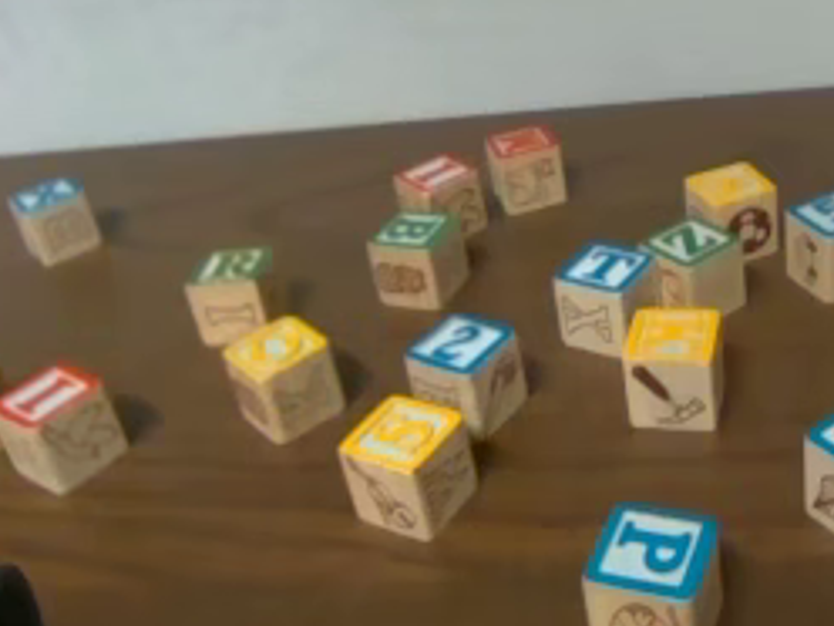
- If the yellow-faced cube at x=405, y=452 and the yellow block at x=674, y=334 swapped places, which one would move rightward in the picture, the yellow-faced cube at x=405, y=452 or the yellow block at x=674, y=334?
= the yellow-faced cube
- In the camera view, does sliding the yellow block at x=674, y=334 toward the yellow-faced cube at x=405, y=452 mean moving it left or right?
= left
